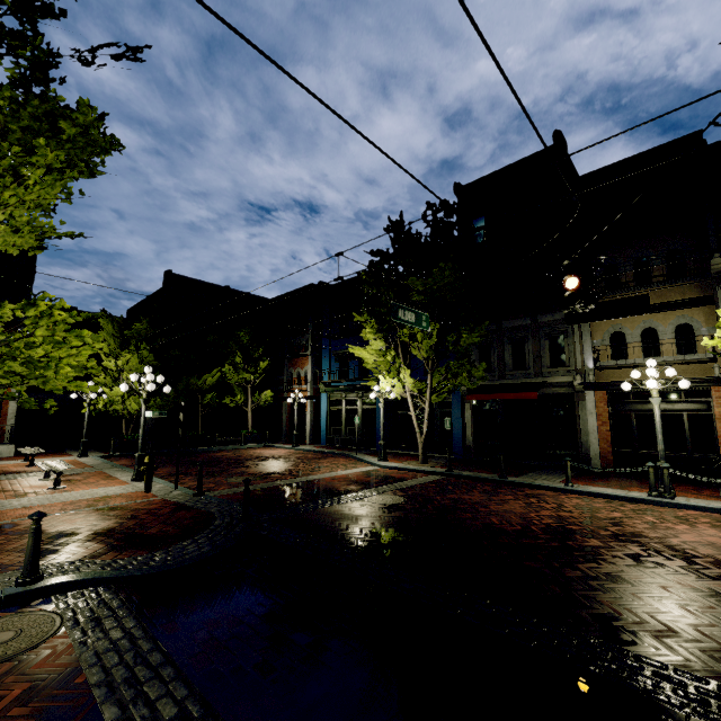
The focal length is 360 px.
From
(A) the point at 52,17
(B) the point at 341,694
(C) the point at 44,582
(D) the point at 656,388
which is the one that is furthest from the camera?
(D) the point at 656,388

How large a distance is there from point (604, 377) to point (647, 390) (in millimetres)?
1463

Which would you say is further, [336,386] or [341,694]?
[336,386]

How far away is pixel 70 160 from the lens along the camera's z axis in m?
5.60

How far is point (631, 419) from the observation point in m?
13.5

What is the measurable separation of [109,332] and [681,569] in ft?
77.6

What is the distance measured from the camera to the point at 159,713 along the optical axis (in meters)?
2.80

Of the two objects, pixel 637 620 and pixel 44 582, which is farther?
pixel 44 582

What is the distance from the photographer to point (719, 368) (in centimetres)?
1191

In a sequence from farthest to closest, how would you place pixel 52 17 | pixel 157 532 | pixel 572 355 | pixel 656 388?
1. pixel 572 355
2. pixel 656 388
3. pixel 157 532
4. pixel 52 17

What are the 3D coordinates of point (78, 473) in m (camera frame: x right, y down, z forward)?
(-10.22, 4.10, 13.05)

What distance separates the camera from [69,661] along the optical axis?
3.39 m

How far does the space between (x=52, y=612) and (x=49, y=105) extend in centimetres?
650

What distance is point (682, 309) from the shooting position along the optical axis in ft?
42.6

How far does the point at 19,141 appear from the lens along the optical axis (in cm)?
502

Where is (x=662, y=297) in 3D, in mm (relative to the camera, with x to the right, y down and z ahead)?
(11242, -2324, 13398)

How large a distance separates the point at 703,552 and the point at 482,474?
22.9 feet

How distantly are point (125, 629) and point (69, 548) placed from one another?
9.84 ft

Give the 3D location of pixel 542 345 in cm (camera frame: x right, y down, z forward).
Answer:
(810, -68, 1605)

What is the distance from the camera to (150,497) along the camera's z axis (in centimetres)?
943

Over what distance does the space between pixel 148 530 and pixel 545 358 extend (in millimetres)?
15547

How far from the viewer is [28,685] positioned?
10.1 ft

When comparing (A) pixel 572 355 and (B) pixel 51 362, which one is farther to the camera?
(A) pixel 572 355
